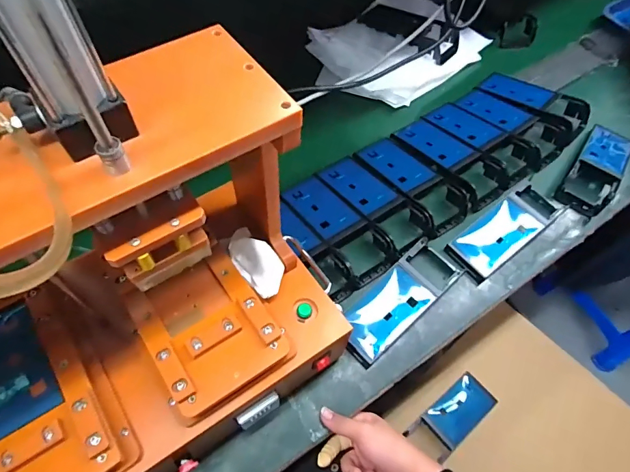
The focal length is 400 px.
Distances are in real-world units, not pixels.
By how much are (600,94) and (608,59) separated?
0.13m

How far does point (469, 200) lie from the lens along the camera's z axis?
68.7 centimetres

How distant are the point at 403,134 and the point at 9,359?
692 millimetres

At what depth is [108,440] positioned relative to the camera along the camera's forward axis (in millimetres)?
343

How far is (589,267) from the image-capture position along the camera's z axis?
1222mm

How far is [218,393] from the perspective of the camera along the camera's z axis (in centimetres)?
37.7

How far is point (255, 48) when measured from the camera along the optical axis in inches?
56.10

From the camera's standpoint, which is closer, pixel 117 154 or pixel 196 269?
pixel 117 154

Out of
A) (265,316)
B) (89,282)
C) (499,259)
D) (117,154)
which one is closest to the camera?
(117,154)

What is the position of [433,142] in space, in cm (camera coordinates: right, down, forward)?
(21.4, -16.8, 75.7)

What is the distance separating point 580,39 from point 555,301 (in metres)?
0.83

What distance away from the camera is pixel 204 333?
397mm

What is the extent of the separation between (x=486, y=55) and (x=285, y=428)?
89.4cm

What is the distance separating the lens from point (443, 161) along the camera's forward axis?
71.9 cm

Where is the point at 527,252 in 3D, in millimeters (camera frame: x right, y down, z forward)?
(342, 29, 663)

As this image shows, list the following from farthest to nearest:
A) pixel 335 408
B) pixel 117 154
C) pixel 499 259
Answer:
pixel 499 259 → pixel 335 408 → pixel 117 154

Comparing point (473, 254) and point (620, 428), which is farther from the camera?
point (620, 428)

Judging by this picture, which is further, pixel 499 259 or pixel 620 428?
pixel 620 428

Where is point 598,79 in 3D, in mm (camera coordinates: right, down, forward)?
(612, -336, 921)

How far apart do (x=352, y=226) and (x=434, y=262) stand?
14.5 centimetres

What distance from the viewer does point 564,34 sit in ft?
3.35

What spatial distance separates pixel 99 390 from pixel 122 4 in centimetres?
110.3

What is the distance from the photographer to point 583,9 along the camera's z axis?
107.9 centimetres
